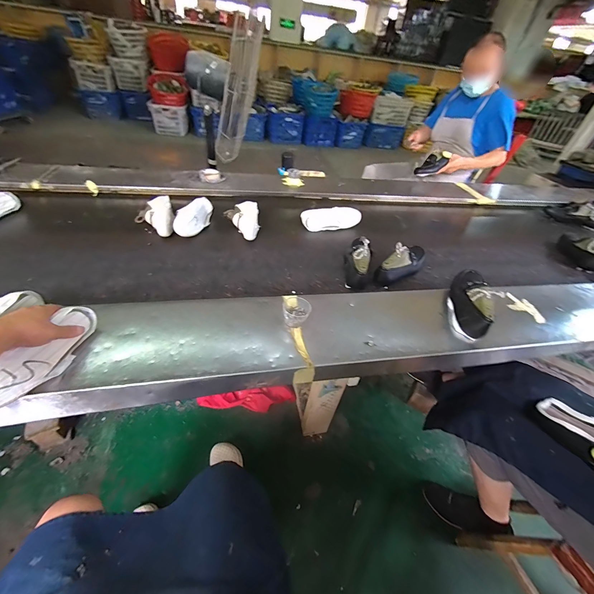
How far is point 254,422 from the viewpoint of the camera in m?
1.21

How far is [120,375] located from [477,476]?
1054 mm

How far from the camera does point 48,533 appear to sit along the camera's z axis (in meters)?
0.47

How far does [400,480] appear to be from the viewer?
1.06m

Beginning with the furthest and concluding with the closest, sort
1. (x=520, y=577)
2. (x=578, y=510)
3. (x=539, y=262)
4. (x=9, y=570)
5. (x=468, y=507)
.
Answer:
(x=539, y=262)
(x=468, y=507)
(x=520, y=577)
(x=578, y=510)
(x=9, y=570)

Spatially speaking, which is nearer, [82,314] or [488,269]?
[82,314]

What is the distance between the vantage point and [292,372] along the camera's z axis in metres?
0.58

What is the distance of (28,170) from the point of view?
1200mm

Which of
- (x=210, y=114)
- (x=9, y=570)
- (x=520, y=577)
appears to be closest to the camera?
(x=9, y=570)

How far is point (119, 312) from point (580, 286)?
4.661 ft

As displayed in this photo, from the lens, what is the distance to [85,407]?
50.8cm

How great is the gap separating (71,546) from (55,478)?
73.9cm

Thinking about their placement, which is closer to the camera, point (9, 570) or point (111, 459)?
point (9, 570)

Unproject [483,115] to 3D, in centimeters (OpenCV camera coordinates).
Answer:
(102.9, -100.3, 156.5)

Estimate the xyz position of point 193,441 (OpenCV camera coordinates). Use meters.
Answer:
(-0.408, 0.570, 1.114)

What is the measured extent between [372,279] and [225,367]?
0.53 metres

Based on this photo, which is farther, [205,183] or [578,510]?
[205,183]

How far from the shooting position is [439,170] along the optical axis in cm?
155.0

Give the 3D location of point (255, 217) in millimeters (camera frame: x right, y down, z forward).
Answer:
(-148, -282, 1007)

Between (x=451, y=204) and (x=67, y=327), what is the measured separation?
166.7 centimetres

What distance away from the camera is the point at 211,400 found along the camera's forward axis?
1.24m

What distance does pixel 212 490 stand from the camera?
1.821 ft

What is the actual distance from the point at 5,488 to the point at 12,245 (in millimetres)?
821
